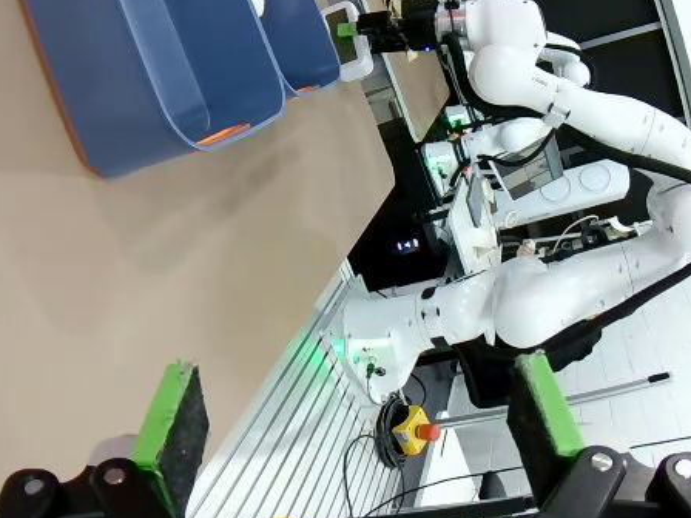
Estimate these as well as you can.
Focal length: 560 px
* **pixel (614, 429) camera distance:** 2652 mm.
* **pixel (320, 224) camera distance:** 746 mm.
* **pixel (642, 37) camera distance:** 3096 mm.
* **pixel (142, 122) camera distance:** 349 mm.
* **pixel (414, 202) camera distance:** 1934 mm.
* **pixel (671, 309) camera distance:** 3160 mm.
